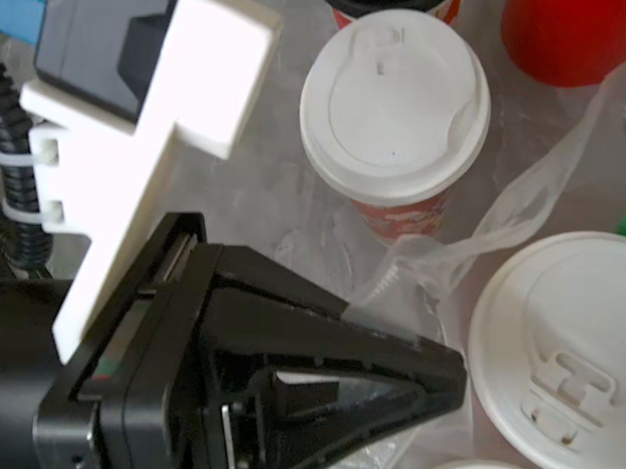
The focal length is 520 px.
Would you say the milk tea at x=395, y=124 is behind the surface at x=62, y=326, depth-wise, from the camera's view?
Yes
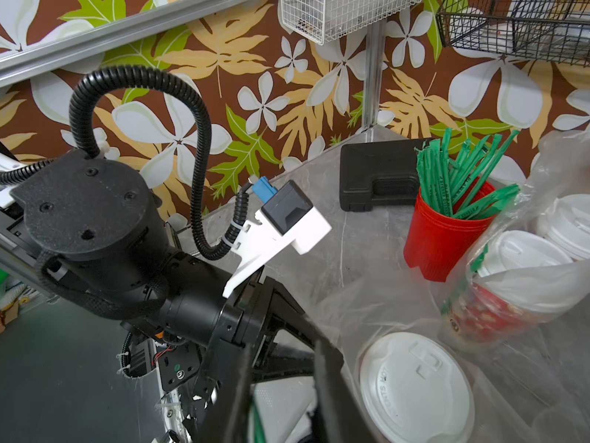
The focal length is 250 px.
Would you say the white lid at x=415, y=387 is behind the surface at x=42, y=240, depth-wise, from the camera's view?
Yes
